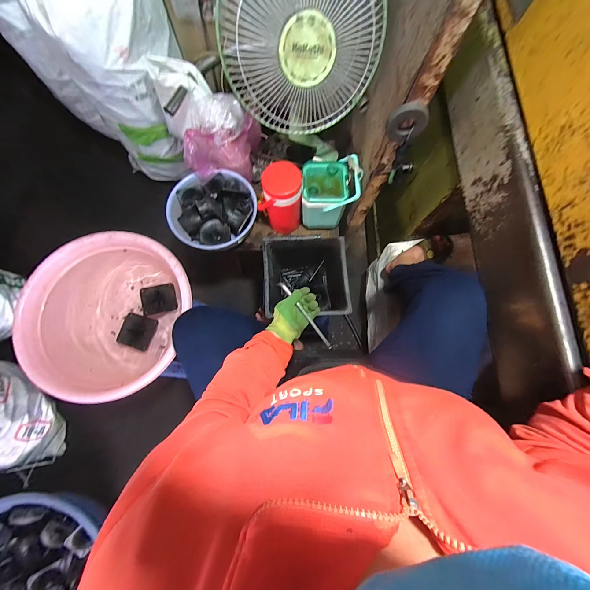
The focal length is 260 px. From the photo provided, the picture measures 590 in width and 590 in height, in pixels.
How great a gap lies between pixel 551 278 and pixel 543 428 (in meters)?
0.235

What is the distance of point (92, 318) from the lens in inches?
29.75

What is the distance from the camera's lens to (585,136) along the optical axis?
0.381m

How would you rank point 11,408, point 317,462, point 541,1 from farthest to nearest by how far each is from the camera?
point 11,408 > point 541,1 > point 317,462

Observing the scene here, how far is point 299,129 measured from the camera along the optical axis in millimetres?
694

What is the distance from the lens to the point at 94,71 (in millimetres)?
771

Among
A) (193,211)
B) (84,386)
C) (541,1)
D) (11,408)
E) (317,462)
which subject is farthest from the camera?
(11,408)

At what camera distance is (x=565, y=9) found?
411 millimetres

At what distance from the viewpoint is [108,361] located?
0.717 meters

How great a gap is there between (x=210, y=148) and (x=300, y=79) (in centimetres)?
34.1

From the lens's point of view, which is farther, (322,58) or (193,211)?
(193,211)

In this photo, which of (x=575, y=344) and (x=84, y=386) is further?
(x=84, y=386)

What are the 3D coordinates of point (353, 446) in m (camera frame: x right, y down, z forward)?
(0.048, 0.125, 0.217)

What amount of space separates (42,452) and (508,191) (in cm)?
180.1

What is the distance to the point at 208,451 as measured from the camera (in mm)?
211

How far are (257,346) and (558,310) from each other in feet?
1.638

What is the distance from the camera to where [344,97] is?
0.639 m

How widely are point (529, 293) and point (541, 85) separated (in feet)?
1.158

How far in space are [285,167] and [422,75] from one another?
33.9cm

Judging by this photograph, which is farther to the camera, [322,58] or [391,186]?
[391,186]

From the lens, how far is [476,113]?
1.861ft

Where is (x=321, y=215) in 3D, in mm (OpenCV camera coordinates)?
(79, -238, 794)

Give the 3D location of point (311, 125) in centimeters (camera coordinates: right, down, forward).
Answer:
(4.4, -44.1, 68.8)
